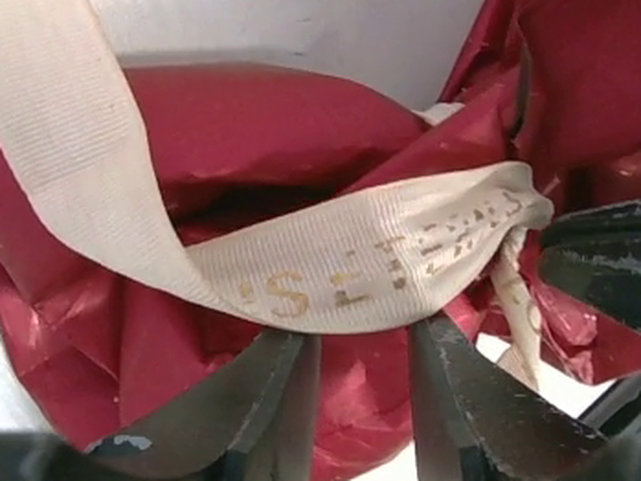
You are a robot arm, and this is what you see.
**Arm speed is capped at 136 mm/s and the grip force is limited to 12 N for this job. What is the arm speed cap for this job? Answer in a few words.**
136 mm/s

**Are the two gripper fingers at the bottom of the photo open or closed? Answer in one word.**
Open

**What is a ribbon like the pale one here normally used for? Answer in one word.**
Decoration

**Can you tell how far the cream ribbon at [331, 279] is from the camera?**
around 129mm

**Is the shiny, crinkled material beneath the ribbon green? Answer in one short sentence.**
No, it is red.

**I need the actual distance from point [309, 190] to the cream ribbon at [331, 279], not the on-screen one.**
around 28mm

